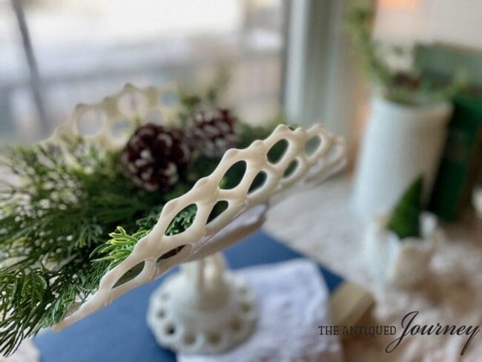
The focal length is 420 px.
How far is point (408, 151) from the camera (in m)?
0.79
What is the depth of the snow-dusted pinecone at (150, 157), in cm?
40.5
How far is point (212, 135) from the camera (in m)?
0.44
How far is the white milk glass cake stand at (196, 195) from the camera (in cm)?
42.9
